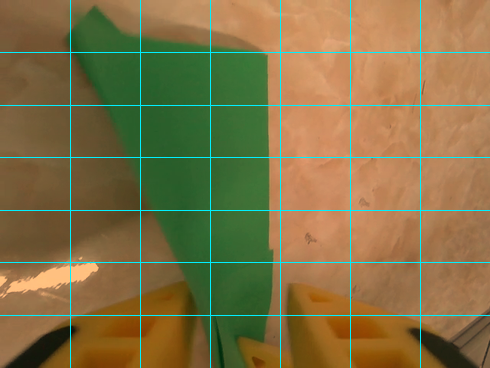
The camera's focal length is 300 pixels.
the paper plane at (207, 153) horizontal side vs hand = left
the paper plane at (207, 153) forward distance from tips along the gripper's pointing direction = 5 centimeters
